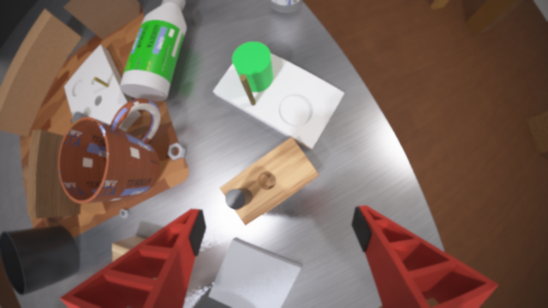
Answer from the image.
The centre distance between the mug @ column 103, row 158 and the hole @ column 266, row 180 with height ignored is 16 cm.
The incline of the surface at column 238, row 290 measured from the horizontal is 0 deg.
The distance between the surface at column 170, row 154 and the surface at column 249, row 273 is 15 cm.
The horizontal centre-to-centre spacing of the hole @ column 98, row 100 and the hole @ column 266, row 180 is 24 cm.
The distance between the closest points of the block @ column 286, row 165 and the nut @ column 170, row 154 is 6 cm.
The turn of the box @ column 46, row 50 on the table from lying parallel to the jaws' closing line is 54 deg.
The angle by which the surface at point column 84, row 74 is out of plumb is 90 deg.
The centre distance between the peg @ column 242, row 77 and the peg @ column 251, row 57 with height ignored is 3 cm.
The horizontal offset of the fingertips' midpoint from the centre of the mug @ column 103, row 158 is 17 cm.
